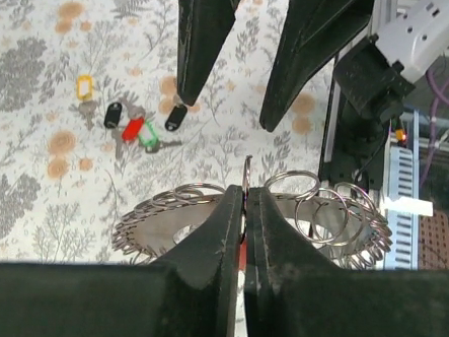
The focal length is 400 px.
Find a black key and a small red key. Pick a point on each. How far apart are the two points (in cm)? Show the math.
Black key: at (114, 113), depth ≈ 58.6 cm
Small red key: at (130, 133), depth ≈ 56.4 cm
Gap in the image plane ≈ 4.4 cm
Depth gap = 58.6 - 56.4 = 2.2 cm
Total distance = √(gap in the image plane² + depth gap²) = √(4.4² + 2.2²) = 4.9 cm
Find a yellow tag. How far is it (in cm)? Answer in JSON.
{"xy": [84, 82], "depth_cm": 62.0}
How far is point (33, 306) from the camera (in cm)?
3.2
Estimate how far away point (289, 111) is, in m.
0.592
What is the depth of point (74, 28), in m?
0.681
